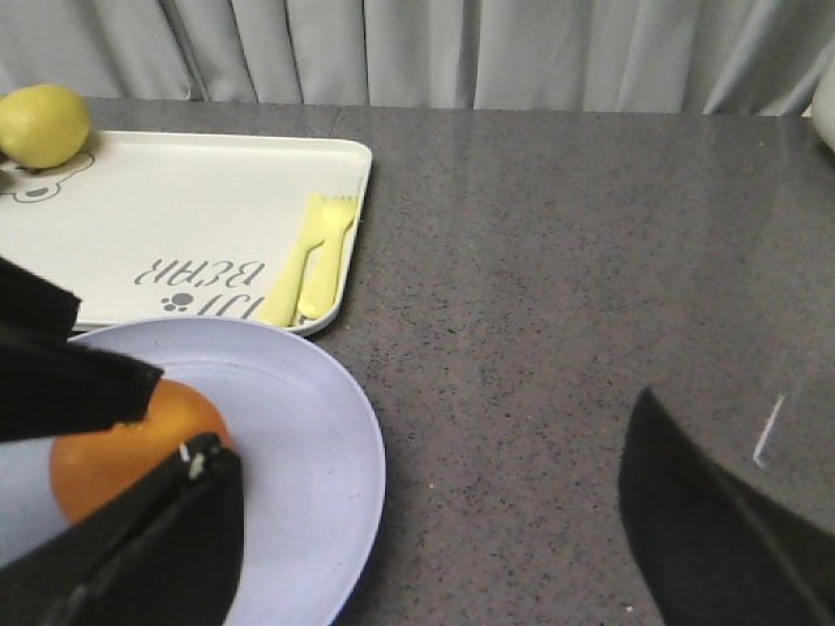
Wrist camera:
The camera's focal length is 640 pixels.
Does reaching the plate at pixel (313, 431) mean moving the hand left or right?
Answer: left
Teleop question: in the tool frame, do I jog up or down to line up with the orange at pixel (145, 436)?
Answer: down
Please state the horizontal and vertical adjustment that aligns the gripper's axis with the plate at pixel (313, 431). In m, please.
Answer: 0.056 left / 0.110 down
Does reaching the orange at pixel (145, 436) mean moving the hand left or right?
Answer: left
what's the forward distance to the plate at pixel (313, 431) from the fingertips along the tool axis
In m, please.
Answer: 0.188
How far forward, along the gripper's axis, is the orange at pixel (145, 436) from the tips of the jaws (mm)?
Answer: 128
